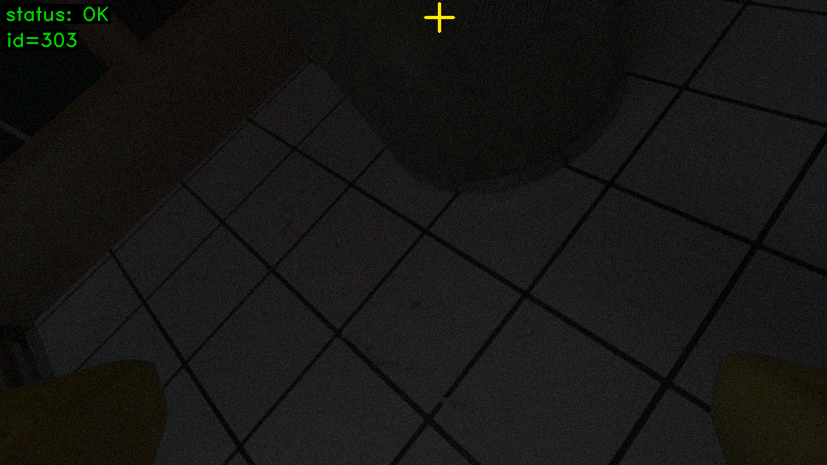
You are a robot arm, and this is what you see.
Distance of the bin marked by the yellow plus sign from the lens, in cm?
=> 30.8 centimeters
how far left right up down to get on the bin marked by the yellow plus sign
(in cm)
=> right 0.5 centimeters, up 1.4 centimeters
